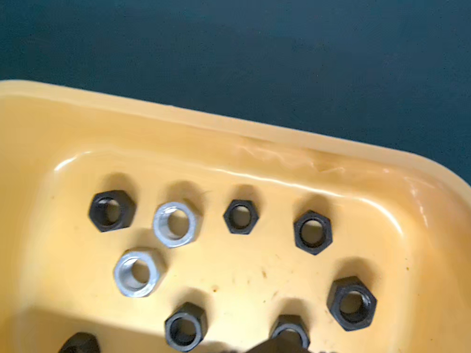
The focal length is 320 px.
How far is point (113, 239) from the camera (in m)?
0.19
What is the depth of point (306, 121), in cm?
19.4
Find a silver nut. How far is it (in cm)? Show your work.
Pixel: (134, 286)
Opposite edges: (114, 273), (164, 273)
Apparent size = 164 - 114 = 50 px
Physical size ≈ 2.8 cm
Depth = focal length * physical size / apparent size = 320 * 2.8 / 50 = 17.9 cm
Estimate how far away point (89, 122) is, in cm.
16.0
